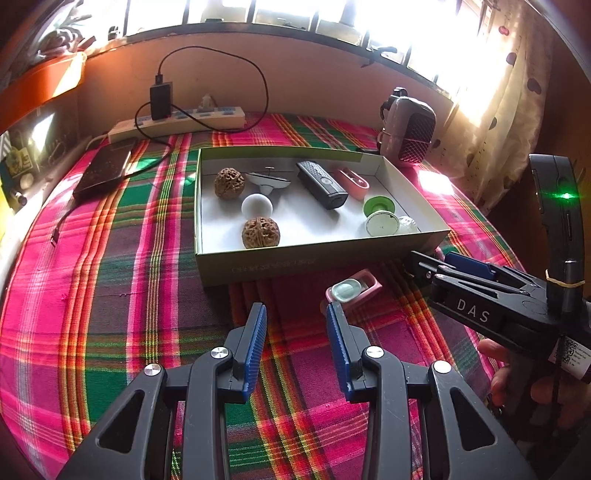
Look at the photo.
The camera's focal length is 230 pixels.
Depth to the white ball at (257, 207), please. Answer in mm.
Approx. 182 millimeters.

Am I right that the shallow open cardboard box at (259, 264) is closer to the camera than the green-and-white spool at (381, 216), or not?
Yep.

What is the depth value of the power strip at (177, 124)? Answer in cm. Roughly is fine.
Approx. 30 centimeters.

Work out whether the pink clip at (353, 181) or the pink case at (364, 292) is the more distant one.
The pink clip.

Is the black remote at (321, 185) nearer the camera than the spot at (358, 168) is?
Yep.

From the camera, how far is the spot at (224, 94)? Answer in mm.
Approx. 391 millimeters.

